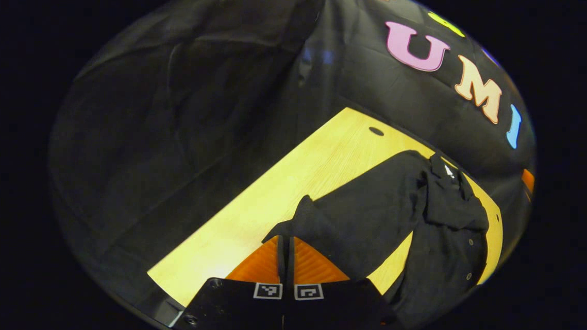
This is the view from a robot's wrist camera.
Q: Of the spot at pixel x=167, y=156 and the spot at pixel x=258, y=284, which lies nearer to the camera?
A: The spot at pixel x=258, y=284 is nearer.
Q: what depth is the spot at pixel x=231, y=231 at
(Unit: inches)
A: It's about 5.8 inches away.
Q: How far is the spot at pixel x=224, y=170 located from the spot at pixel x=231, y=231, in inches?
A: I get 14.2 inches.
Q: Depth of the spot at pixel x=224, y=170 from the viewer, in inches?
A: Looks like 18.5 inches.
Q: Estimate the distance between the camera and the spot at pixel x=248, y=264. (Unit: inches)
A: It's roughly 3.4 inches from the lens.
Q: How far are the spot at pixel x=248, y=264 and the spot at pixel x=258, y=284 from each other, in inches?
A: I get 1.2 inches.
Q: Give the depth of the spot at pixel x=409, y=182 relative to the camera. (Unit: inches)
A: The spot at pixel x=409, y=182 sits about 9.9 inches away.
